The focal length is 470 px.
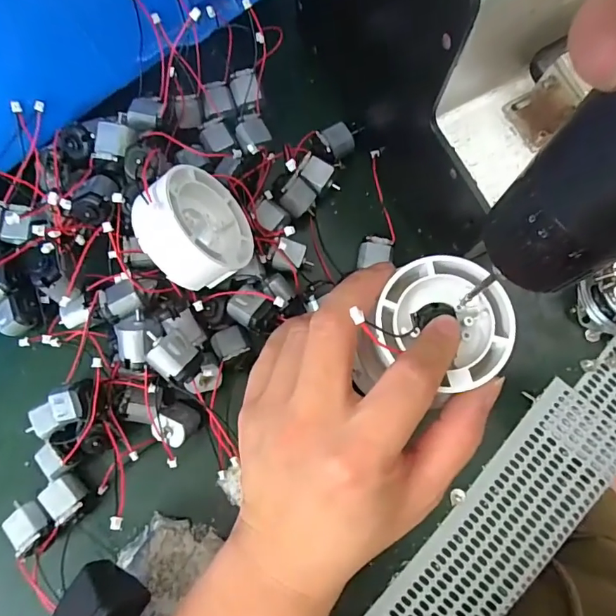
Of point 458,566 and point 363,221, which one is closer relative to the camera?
point 458,566

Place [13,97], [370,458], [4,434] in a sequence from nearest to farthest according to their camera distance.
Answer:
[370,458], [13,97], [4,434]

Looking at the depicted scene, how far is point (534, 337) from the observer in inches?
10.38

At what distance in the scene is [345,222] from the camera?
284 mm

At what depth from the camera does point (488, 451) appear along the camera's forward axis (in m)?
0.255

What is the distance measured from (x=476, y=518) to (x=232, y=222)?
7.81 inches

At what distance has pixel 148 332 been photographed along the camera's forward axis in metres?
0.217

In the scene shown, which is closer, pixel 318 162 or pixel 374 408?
pixel 374 408

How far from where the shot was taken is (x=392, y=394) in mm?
157

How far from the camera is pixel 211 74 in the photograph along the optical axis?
0.922 feet

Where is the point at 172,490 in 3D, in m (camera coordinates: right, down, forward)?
(-0.072, 0.097, 0.251)

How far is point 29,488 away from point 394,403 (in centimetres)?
21.1

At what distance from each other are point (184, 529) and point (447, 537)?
0.449 feet

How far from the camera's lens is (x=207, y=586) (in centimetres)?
19.4

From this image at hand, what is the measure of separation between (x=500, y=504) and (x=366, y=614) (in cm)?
8.9

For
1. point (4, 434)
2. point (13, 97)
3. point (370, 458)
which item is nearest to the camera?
point (370, 458)

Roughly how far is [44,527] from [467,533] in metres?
0.213

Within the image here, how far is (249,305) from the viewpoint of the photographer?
240 mm

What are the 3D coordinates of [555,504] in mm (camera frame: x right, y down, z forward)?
(130, 103, 247)

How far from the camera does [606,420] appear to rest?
256 mm

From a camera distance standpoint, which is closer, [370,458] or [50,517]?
[370,458]

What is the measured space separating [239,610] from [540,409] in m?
0.182

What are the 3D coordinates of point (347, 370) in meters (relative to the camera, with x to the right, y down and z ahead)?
(0.014, 0.023, 0.171)
